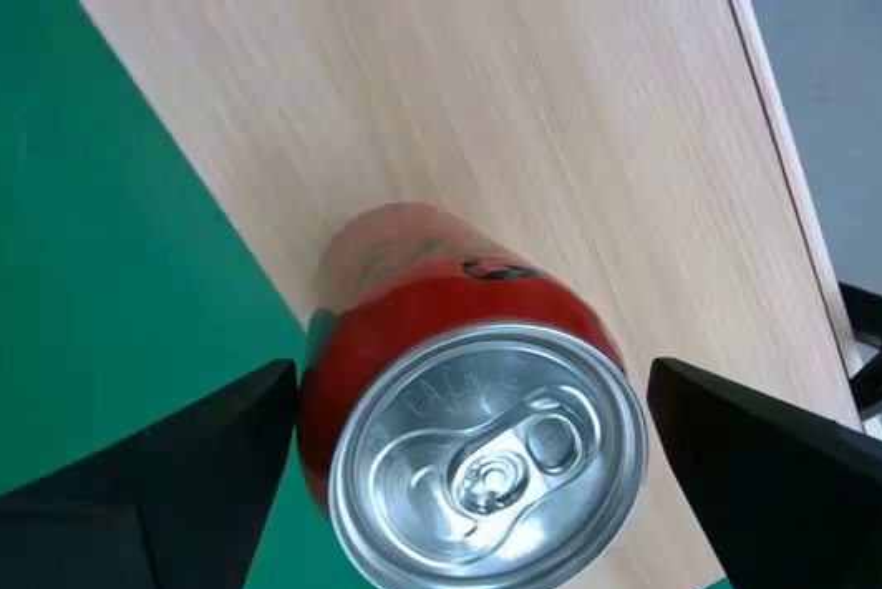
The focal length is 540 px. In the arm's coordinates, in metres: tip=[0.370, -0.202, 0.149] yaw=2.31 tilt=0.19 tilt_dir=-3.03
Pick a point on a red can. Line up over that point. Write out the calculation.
Red can: at (471, 440)
Where the gripper would land: (486, 387)
Offset right in the picture ≈ -0.006 m
Offset up in the picture ≈ -0.001 m
Picture right, in the arm's axes = (cos(yaw), sin(yaw)) = (cos(2.31), sin(2.31)) = (-0.674, 0.739)
Picture up, in the arm's axes = (-sin(yaw), cos(yaw)) = (-0.739, -0.674)
Move = offset right × picture right + offset up × picture up = -0.006 × (-0.674, 0.739) + (-0.001) × (-0.739, -0.674) = (0.005, -0.004) m
Goal = tip + move = (0.370, -0.202) + (0.005, -0.004) = (0.375, -0.206) m
Length of the move = √(0.005² + (-0.004)²) = 0.006 m
Lined up before the move (within 0.02 m)? 0.006 < 0.02, so yes
